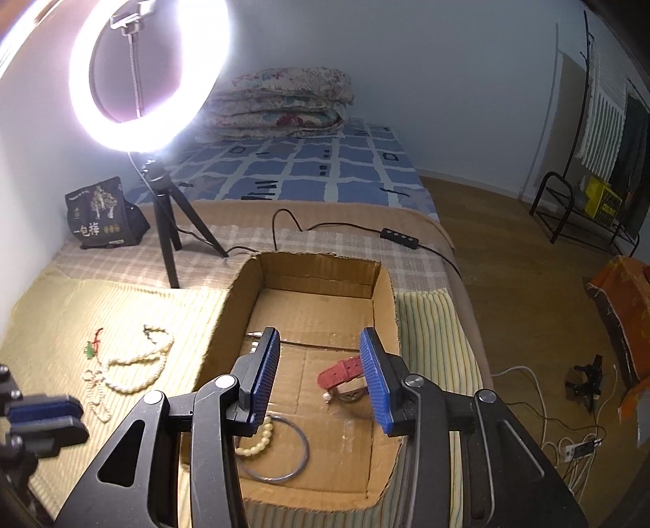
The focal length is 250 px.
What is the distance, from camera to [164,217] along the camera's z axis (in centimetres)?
29.9

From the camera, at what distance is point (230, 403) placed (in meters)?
0.070

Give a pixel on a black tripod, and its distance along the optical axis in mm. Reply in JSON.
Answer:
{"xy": [166, 237], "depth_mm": 311}

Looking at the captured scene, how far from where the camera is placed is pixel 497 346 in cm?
62.7

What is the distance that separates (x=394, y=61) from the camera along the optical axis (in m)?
1.004

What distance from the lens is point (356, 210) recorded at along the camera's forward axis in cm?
50.5

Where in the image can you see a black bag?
[101,215]

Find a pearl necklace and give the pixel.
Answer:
(134, 365)

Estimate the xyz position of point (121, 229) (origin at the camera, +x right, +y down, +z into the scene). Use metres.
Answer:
(-0.411, -0.084, 0.397)

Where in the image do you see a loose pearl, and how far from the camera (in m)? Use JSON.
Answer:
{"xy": [325, 397], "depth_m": 0.231}

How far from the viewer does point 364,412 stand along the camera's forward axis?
0.221 meters

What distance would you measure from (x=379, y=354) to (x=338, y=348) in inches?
7.49

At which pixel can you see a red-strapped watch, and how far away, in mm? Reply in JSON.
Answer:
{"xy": [341, 372], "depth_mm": 204}

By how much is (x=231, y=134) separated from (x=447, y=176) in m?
1.362

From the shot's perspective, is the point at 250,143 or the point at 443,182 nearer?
the point at 250,143

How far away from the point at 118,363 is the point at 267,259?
0.262 m

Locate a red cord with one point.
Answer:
(99,334)

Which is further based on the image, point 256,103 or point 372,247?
point 256,103

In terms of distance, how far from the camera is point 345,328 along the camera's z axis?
29.4 centimetres

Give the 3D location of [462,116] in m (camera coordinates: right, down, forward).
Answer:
(0.889, -0.954, 1.153)

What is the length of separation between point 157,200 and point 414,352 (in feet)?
1.271

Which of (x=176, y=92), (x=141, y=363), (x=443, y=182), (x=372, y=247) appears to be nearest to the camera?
(x=176, y=92)

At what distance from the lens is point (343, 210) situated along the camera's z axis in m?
0.501
